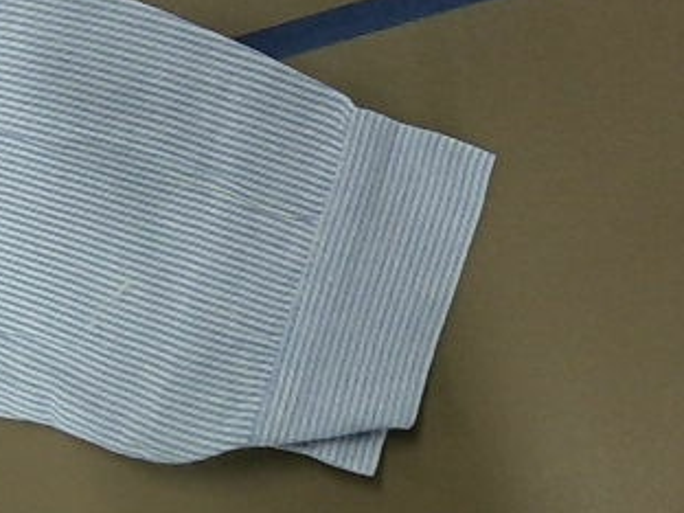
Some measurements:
the spot at pixel (130, 402) depth: 304 mm.
depth to the spot at pixel (362, 66): 301 mm.
range to the spot at pixel (297, 292): 299 mm.
